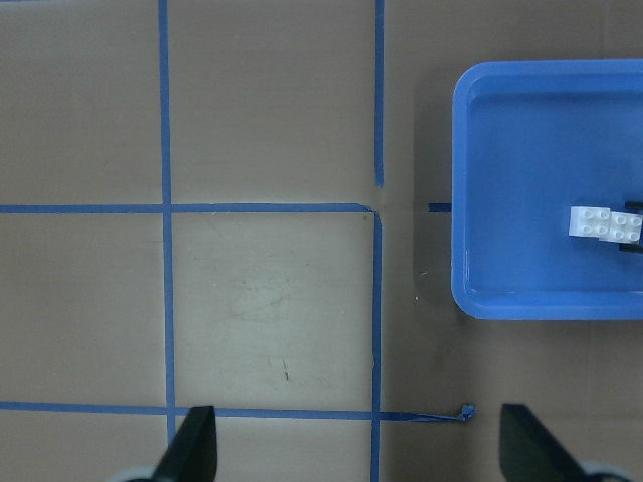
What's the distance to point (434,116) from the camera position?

51.3 centimetres

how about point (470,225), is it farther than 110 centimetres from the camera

No

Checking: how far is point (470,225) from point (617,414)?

27.1 centimetres

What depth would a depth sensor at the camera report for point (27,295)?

55.5 centimetres

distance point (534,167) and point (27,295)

60.4 centimetres

